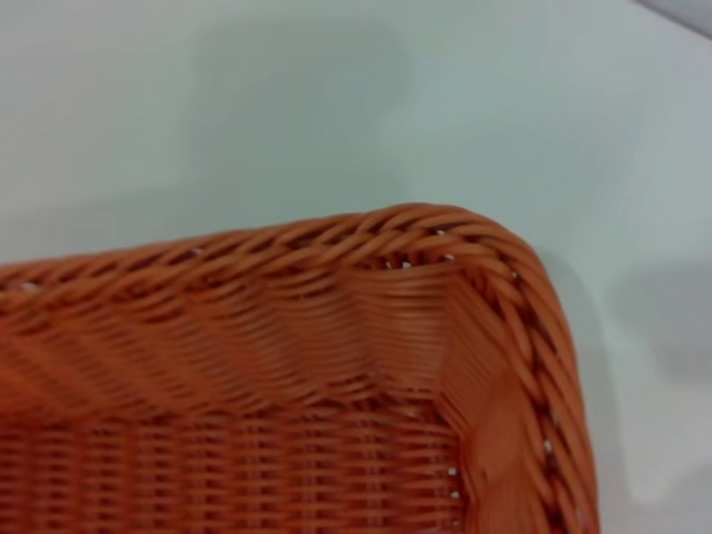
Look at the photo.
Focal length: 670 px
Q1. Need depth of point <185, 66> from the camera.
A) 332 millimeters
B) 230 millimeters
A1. A

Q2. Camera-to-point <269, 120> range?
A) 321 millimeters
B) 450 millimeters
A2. A

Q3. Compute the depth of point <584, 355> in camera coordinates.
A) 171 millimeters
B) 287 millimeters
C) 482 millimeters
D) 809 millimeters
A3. B

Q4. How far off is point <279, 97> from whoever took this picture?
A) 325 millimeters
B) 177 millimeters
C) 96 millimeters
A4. A

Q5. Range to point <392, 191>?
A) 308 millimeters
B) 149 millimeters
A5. A

